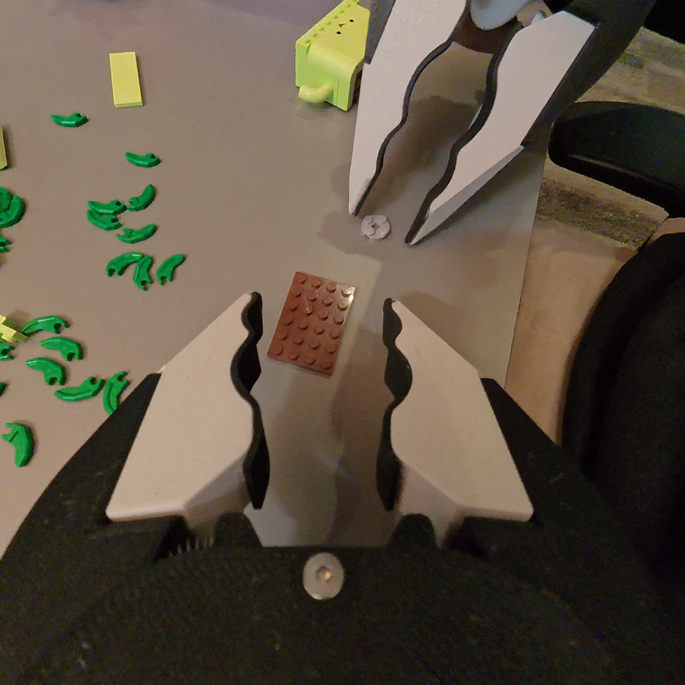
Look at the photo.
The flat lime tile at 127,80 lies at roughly 21 centimeters from the camera.
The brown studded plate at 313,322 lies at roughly 17 centimeters from the camera.
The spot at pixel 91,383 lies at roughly 15 centimeters from the camera.
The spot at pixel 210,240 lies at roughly 19 centimeters from the camera.
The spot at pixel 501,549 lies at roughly 6 centimeters from the camera.
